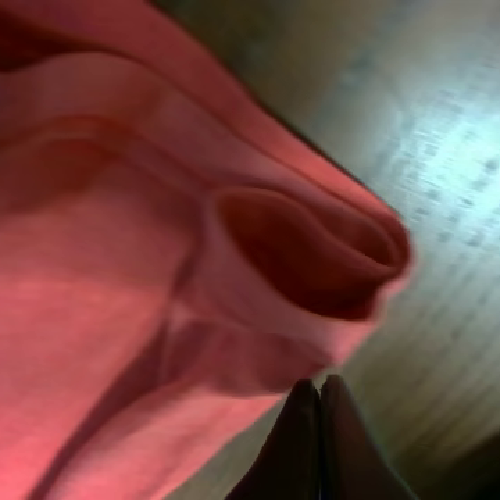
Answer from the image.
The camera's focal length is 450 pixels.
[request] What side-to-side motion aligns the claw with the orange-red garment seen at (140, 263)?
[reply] 3.9 cm to the left.
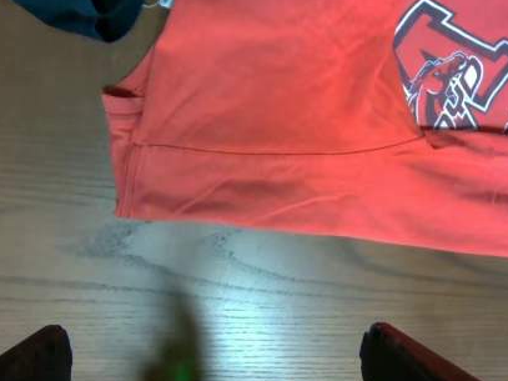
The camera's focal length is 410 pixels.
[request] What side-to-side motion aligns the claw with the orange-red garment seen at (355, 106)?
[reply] 10.8 cm to the right.
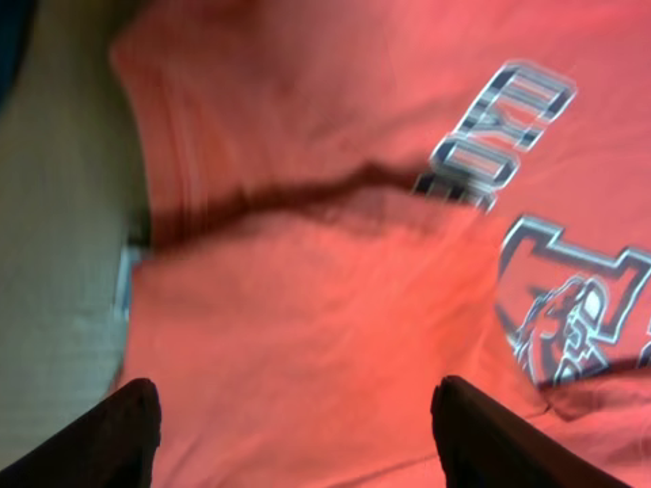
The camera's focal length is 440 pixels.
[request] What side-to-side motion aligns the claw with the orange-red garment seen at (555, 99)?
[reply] 12.4 cm to the right.
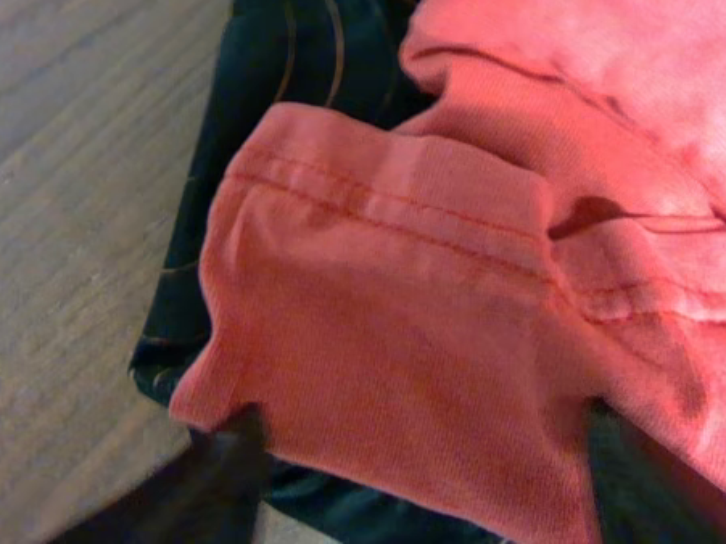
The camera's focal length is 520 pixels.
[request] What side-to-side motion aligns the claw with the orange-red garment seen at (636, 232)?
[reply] 4.1 cm to the right.
